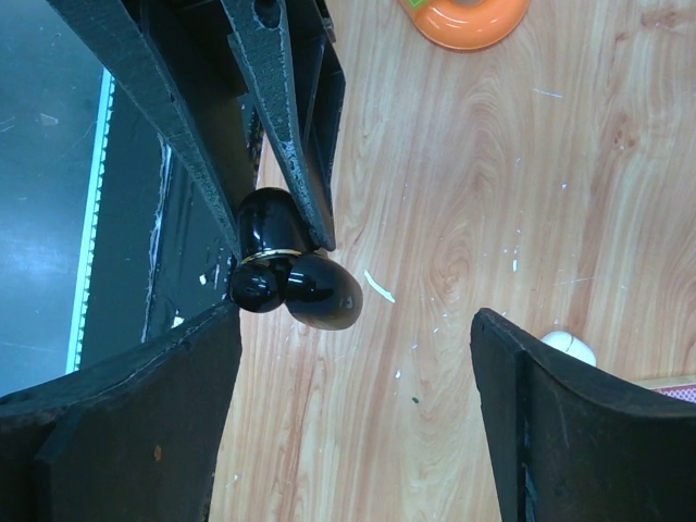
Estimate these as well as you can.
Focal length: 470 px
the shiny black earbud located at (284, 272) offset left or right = left by 2 cm
